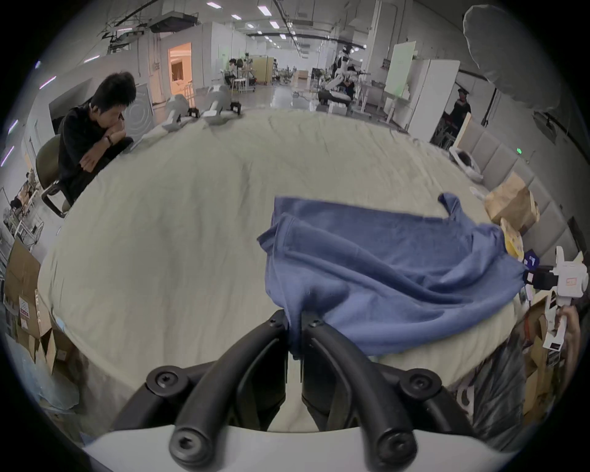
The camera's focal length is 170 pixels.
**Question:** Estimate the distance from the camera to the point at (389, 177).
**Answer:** I'd estimate 419 millimeters.

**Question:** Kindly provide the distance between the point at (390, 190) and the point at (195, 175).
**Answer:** roughly 461 millimeters

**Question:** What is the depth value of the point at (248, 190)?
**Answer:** It's 319 millimeters away.

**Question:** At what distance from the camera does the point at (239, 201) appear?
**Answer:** Its depth is about 297 millimeters.

